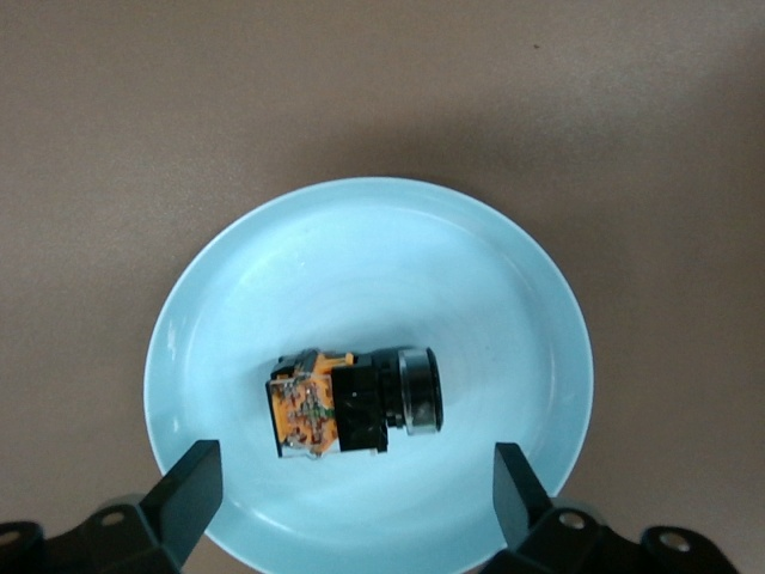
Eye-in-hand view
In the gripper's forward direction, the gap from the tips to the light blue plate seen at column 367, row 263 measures 0.034 m.
